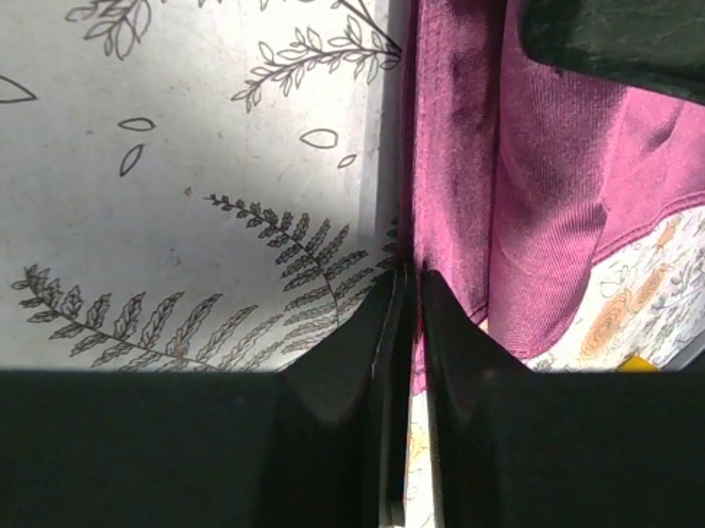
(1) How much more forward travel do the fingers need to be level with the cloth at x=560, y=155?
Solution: 0.5 cm
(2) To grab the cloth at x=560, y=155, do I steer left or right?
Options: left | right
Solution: right
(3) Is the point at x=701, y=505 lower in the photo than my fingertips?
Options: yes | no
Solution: yes
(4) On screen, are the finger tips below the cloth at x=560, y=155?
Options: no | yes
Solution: yes
